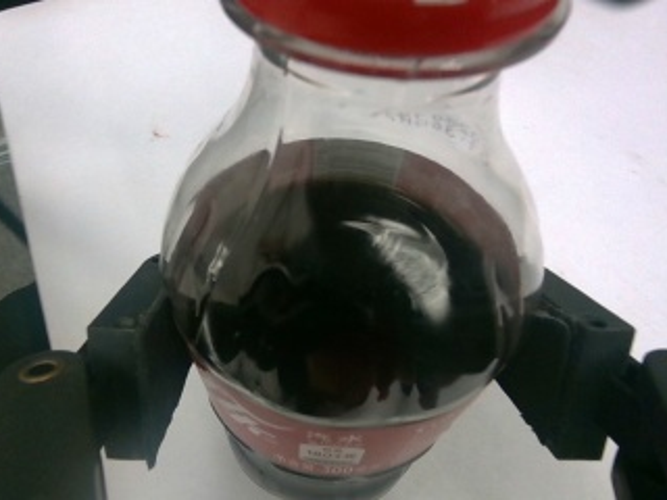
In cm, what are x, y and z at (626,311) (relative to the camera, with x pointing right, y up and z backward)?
(12.8, -2.7, -21.0)

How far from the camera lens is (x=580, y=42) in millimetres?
324

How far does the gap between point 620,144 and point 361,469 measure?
26.0 centimetres

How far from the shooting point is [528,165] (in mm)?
258

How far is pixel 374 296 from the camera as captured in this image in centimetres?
6.7

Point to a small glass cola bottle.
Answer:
(353, 303)

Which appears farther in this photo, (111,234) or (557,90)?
(557,90)

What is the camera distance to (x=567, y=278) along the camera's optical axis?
218mm

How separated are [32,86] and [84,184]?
103mm

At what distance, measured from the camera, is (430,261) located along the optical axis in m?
0.07

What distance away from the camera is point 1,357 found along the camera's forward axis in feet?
0.79

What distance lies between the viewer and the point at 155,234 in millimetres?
221

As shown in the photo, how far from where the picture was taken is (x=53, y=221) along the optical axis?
0.22 m

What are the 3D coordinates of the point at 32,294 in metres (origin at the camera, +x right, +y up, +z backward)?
(-0.189, -0.028, -0.267)

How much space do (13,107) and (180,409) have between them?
9.00 inches

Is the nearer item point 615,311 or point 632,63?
point 615,311
